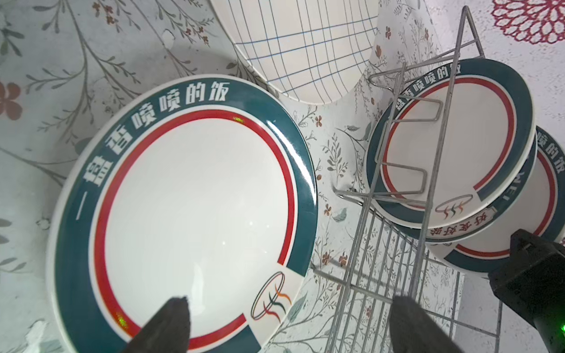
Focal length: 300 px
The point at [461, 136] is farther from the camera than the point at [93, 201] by 129 millimeters.
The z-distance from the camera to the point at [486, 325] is 735 millimeters.
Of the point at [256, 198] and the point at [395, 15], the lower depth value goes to the point at [256, 198].
